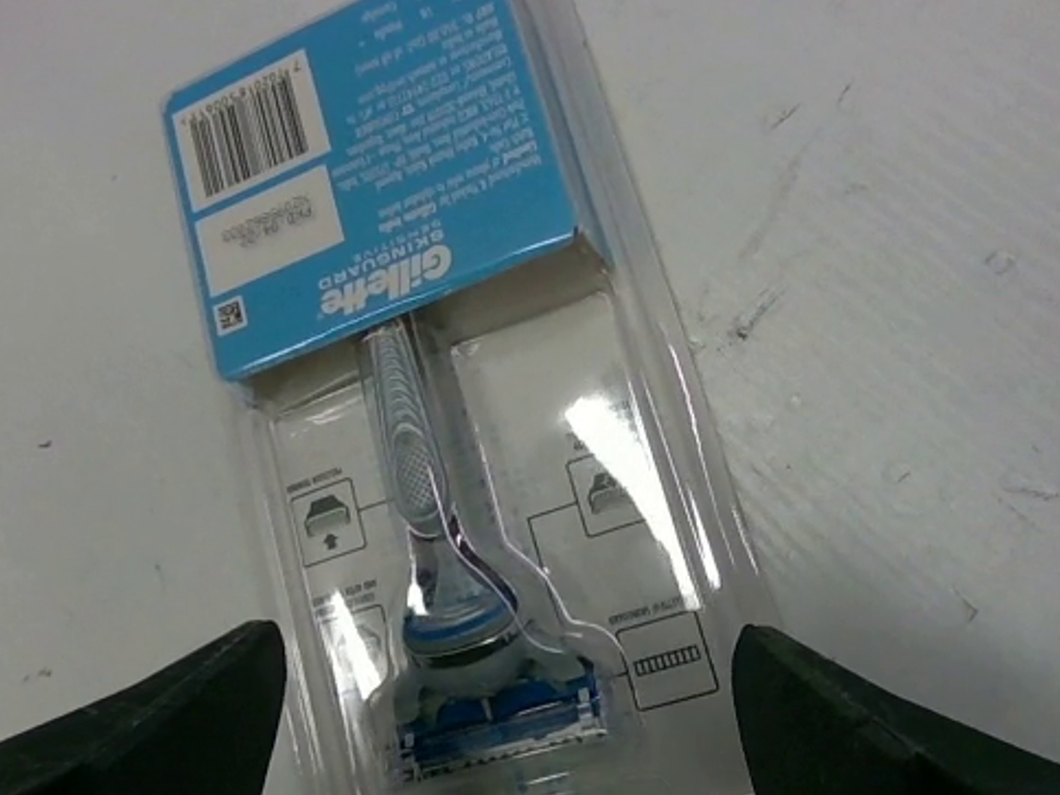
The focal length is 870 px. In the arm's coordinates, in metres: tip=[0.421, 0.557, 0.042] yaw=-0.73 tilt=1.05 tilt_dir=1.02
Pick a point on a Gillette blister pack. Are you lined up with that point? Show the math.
Gillette blister pack: at (520, 588)
Going straight down, the gripper lands at: (514, 631)
Offset right in the image ~ -0.001 m
Offset up in the image ~ 0.009 m
Image right, in the arm's axes = (cos(yaw), sin(yaw)) = (cos(-0.73), sin(-0.73)) = (0.745, -0.667)
Image up, in the arm's axes = (-sin(yaw), cos(yaw)) = (0.667, 0.745)
Move = offset right * image right + offset up * image up = -0.001 * (0.745, -0.667) + 0.009 * (0.667, 0.745) = (0.005, 0.007) m
New position = tip + move = (0.421, 0.557) + (0.005, 0.007) = (0.426, 0.564) m
Distance to move = sqrt(0.005**2 + 0.007**2) = 0.009 m
Lined up (within 0.02 m)? 0.009 < 0.02, so yes
